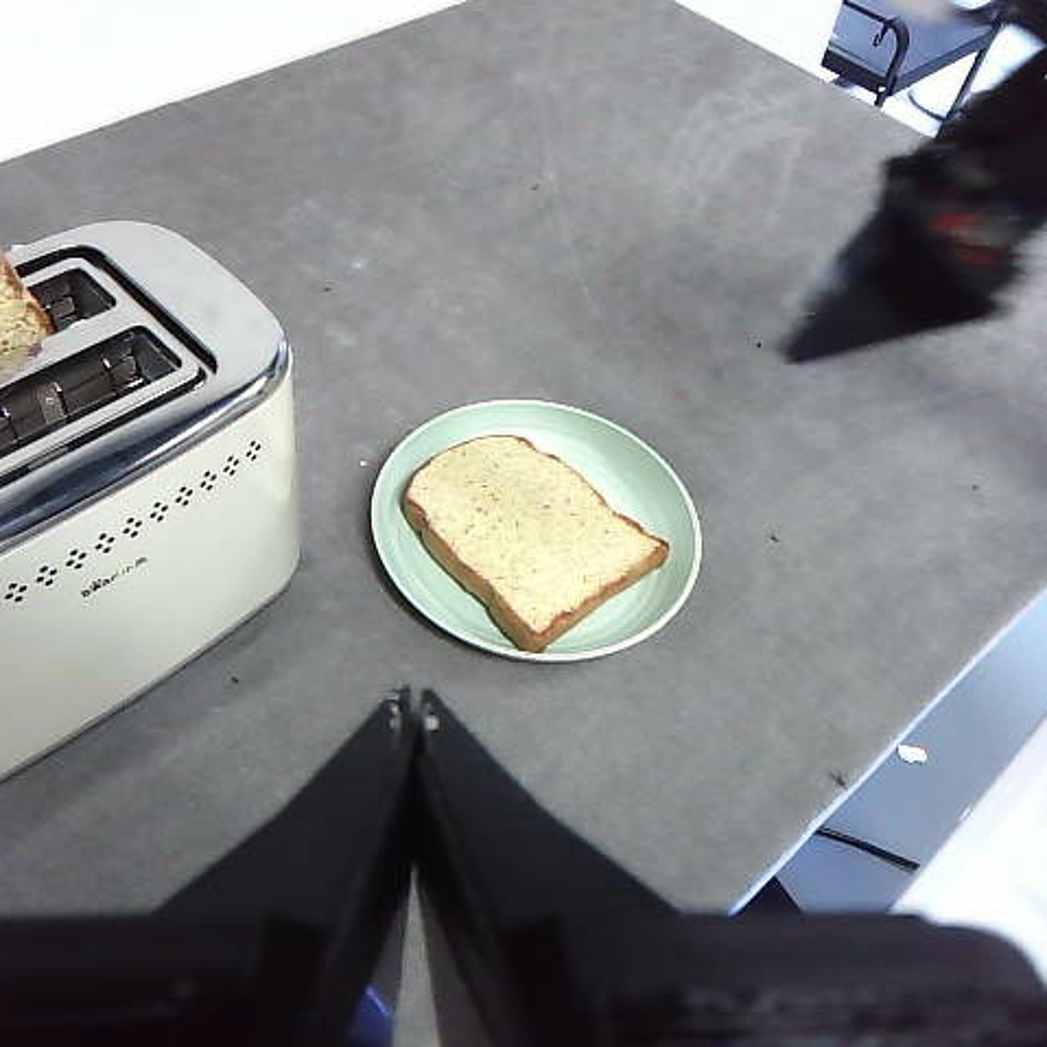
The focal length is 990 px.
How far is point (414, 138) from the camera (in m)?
0.894
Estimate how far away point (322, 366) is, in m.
0.708
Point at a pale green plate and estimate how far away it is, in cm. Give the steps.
Pixel: (621, 466)
Edge pixels: (374, 531), (698, 531)
Apparent size = 698 - 374 = 324 px
Actual size ≈ 20.1 cm
Distance = focal length × actual size / apparent size = 990 × 20.1 / 324 = 61.4 cm
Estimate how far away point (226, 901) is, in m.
0.080
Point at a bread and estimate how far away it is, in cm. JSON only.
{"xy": [499, 510], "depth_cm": 60.7}
